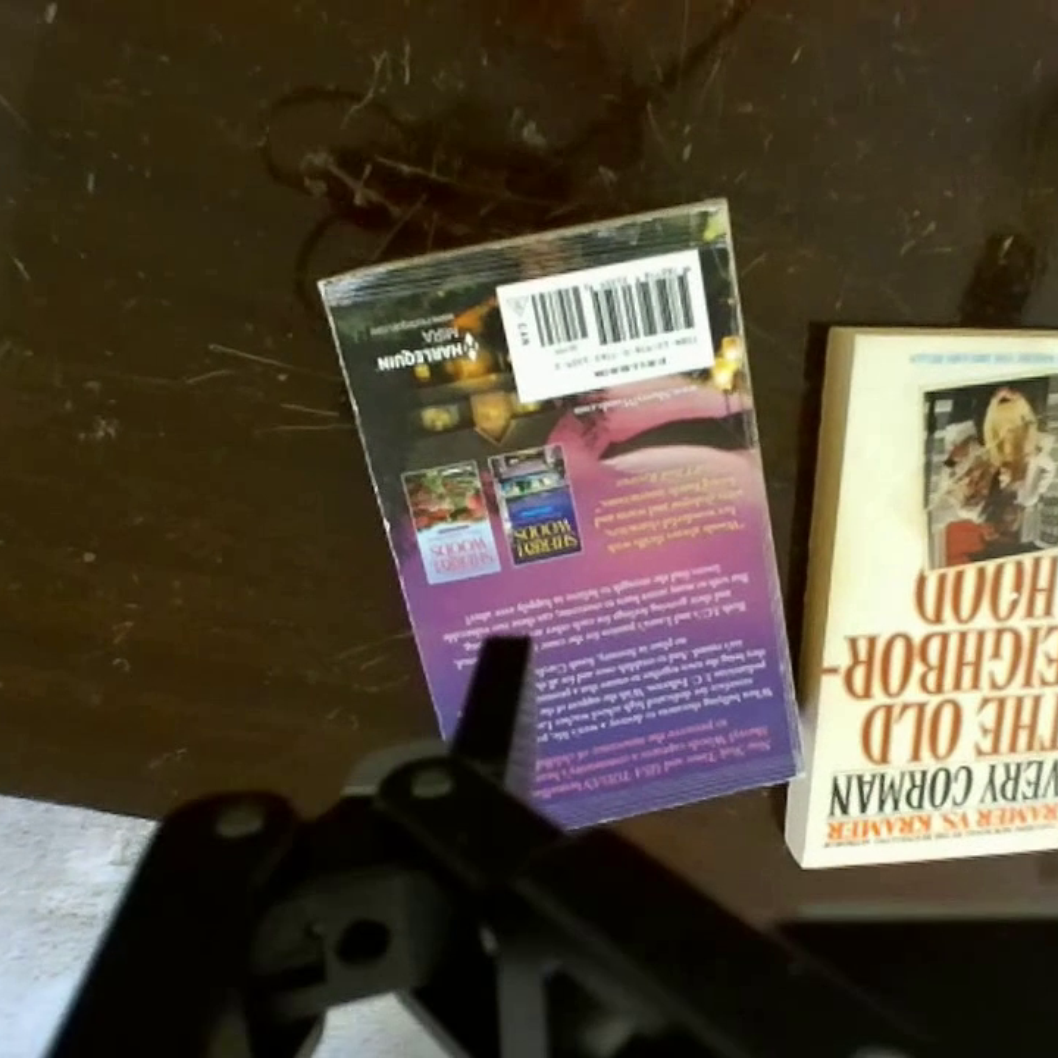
Q1. If the image is rotated 180 degrees, which side of the purple book does the cream paperback end up on: left or right?
A1. left

Q2. Suppose the picture is reflected across a vertical line. Would the cream paperback then sit to the right or left of the purple book?
A2. left

